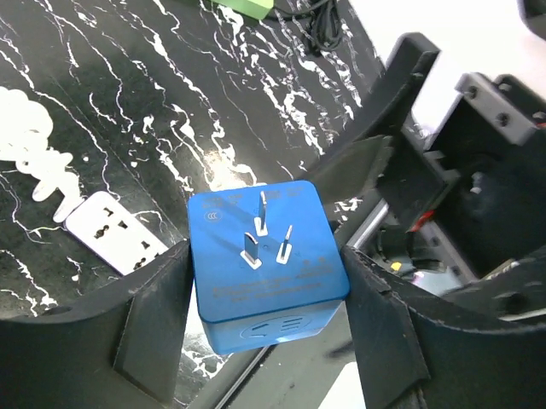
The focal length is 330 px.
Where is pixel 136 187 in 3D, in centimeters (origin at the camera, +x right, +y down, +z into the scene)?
(-15.8, -2.3, 38.1)

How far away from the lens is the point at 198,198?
0.149 meters

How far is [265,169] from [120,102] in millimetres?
202

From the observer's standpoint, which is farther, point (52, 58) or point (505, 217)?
point (52, 58)

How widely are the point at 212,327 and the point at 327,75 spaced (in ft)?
1.719

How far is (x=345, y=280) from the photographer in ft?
0.430

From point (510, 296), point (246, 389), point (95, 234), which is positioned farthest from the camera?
point (246, 389)

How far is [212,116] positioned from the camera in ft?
1.443

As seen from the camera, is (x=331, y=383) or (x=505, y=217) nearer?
(x=505, y=217)

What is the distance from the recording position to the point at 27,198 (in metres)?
0.325

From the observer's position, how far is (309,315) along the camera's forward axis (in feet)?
0.445

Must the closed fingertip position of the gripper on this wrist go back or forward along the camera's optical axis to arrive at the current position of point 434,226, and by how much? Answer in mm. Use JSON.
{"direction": "forward", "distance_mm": 49}

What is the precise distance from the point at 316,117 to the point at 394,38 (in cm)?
27.4

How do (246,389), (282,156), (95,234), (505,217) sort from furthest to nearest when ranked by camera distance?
1. (282,156)
2. (246,389)
3. (95,234)
4. (505,217)

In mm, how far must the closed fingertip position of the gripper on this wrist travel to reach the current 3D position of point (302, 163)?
376

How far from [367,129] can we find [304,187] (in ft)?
0.179

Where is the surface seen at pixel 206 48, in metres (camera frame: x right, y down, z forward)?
(-0.091, -0.215, 0.446)

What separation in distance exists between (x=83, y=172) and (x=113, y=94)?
9.7 cm

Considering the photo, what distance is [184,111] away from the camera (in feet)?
1.379

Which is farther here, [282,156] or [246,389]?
[282,156]

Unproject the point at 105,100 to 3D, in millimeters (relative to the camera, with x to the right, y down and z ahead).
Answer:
(-190, -121, 372)

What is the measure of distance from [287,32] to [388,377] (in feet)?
1.776

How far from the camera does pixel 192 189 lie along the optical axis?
0.416 meters

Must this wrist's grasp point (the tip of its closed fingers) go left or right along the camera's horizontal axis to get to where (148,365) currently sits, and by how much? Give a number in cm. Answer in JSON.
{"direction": "left", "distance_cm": 3.2}

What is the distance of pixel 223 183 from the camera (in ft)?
1.439

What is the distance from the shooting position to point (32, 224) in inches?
12.81

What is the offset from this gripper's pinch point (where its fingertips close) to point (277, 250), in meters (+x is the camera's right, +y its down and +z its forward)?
(0.003, -0.002, -0.013)
